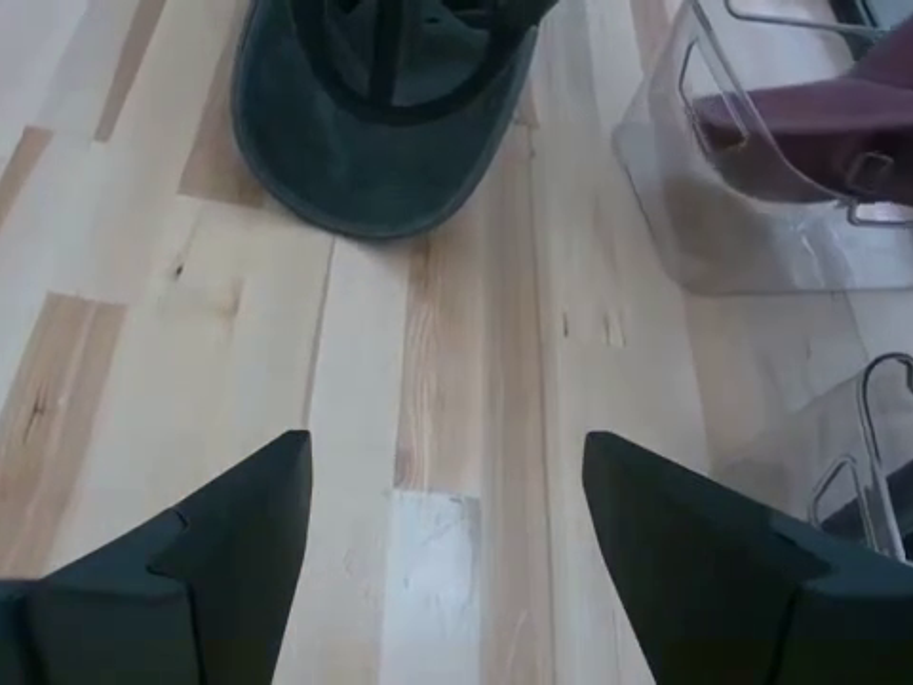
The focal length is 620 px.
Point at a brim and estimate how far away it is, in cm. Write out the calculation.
Location: (377, 179)
Edge pixels: (233, 108), (500, 141)
Span in pixels = √((500 − 233)² + (141 − 108)²) = 269 px
Real span ≈ 14.0 cm
Depth = focal length × real span ÷ span in pixels = 620 × 14.0 ÷ 269 = 32.3 cm
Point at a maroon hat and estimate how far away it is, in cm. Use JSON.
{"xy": [885, 132], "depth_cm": 29.5}
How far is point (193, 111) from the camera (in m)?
0.37
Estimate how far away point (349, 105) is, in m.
0.37
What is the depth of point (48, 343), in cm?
28.6
